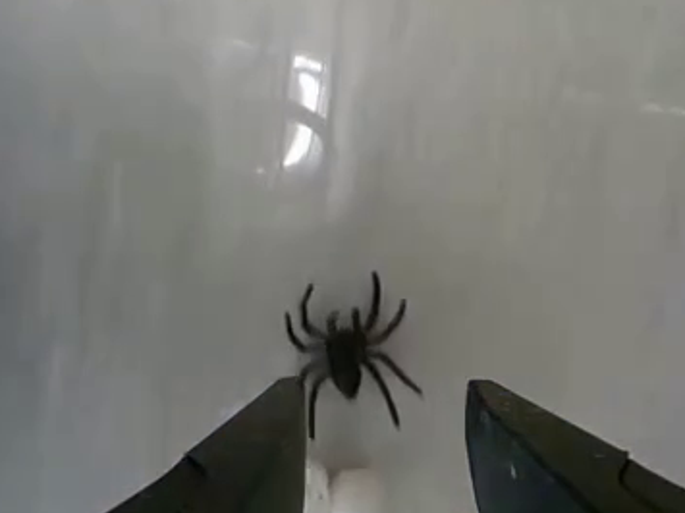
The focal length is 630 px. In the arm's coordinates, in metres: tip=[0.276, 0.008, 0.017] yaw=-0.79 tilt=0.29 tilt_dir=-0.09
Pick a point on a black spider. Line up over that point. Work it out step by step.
Black spider: pixel (346, 348)
Where the gripper would land: (353, 369)
Error right in the image: about -0.002 m
Error up in the image: about 0.005 m
Image right, in the arm's axes = (cos(yaw), sin(yaw)) = (cos(-0.79), sin(-0.79)) = (0.704, -0.710)
Image up, in the arm's axes = (-sin(yaw), cos(yaw)) = (0.710, 0.704)
Move = error right * image right + error up * image up = -0.002 * (0.704, -0.710) + 0.005 * (0.710, 0.704) = (0.002, 0.005) m
Target = tip + move = (0.276, 0.008) + (0.002, 0.005) = (0.278, 0.013) m
Distance to move = sqrt(0.002^2 + 0.005^2) = 0.005 m
Lined up already (within 0.02 m)? 0.005 < 0.02, so yes
